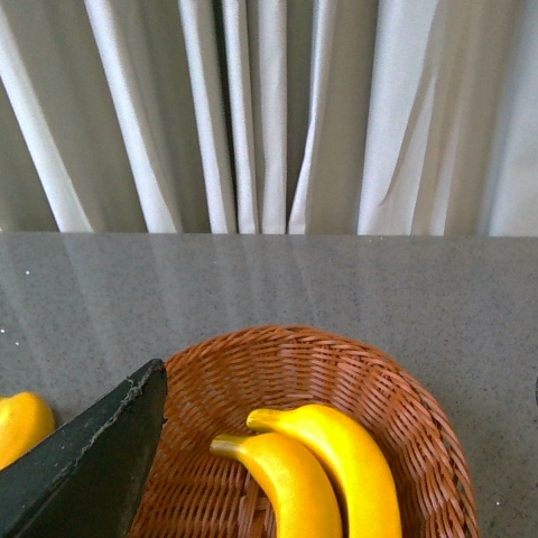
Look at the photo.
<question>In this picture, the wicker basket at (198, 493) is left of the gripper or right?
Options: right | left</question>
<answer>left</answer>
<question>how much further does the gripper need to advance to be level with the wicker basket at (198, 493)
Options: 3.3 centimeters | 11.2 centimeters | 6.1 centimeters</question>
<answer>11.2 centimeters</answer>
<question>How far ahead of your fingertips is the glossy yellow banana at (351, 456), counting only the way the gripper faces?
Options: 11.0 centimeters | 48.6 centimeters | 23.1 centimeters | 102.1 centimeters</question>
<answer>11.0 centimeters</answer>
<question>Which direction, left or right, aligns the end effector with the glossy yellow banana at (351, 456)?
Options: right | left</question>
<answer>right</answer>
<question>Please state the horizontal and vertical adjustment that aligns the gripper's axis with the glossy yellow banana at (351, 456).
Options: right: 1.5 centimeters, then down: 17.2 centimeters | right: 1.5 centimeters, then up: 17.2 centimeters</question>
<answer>right: 1.5 centimeters, then down: 17.2 centimeters</answer>
